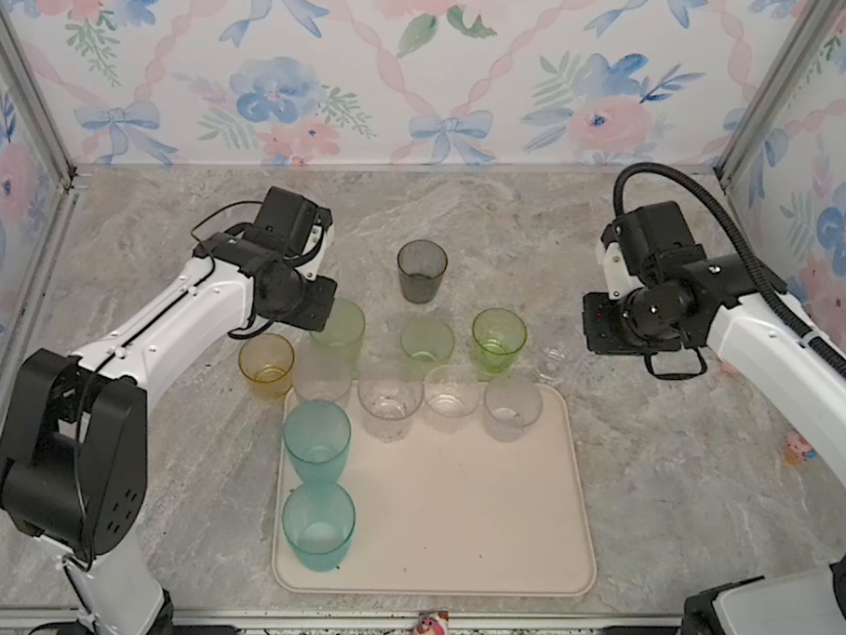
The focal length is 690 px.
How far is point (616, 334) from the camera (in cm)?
76.0
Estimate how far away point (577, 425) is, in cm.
93.9
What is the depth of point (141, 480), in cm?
50.8
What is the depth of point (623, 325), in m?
0.735
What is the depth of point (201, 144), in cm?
125.3
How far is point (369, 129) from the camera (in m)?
1.234
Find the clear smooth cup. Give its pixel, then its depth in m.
(389, 396), 0.955 m
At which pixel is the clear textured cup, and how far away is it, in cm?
(451, 393), 95.0 cm
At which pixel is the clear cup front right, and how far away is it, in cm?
(561, 355), 99.9 cm
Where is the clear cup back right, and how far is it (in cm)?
(527, 293), 108.4 cm
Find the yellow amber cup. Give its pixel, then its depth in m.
(266, 360), 0.994 m
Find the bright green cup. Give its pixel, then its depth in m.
(498, 336), 1.018 m
